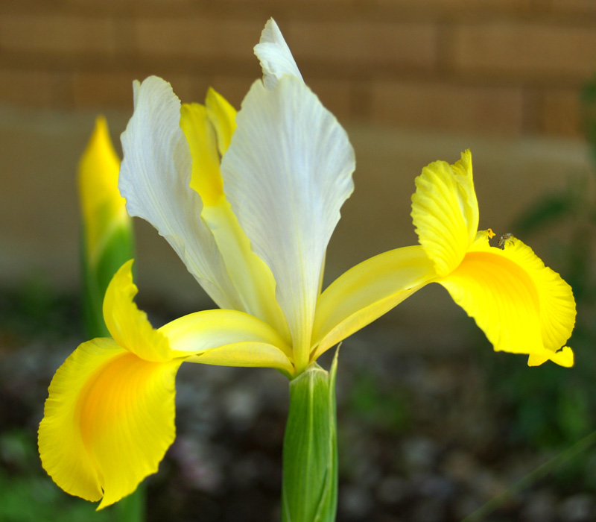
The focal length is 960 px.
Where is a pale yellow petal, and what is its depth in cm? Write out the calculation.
Location: (223, 215)
Endpoints: (196, 105), (287, 338)
Apparent size = sqrt((287 - 196)^2 + (338 - 105)^2) = 250 px
True size: about 5.8 cm
Distance from the camera = focal length * true size / apparent size = 960 * 5.8 / 250 = 22.3 cm
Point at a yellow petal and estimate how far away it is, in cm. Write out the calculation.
Location: (107, 420)
Endpoints: (80, 495), (131, 353)
Apparent size = sqrt((131 - 80)^2 + (495 - 353)^2) = 151 px
True size: about 3.0 cm
Distance from the camera = focal length * true size / apparent size = 960 * 3.0 / 151 = 19.1 cm
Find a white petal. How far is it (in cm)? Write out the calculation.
Location: (288, 191)
Endpoints: (281, 79), (299, 368)
Apparent size = sqrt((299 - 281)^2 + (368 - 79)^2) = 290 px
True size: about 5.7 cm
Distance from the camera = focal length * true size / apparent size = 960 * 5.7 / 290 = 18.9 cm
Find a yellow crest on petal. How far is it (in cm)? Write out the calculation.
Location: (445, 212)
Endpoints: (442, 274), (448, 164)
Apparent size = sqrt((448 - 442)^2 + (274 - 164)^2) = 110 px
True size: about 2.2 cm
Distance from the camera = focal length * true size / apparent size = 960 * 2.2 / 110 = 19.2 cm
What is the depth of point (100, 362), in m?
0.192
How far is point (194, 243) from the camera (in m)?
0.216
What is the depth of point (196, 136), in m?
0.224
